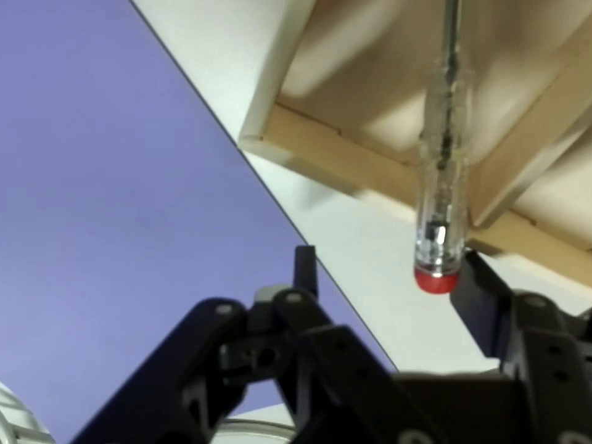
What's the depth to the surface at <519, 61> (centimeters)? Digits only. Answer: 14.5
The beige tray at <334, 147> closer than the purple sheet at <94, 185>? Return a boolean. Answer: true
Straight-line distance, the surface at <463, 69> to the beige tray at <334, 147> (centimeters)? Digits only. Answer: 5.3
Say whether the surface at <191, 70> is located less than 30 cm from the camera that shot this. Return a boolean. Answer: true
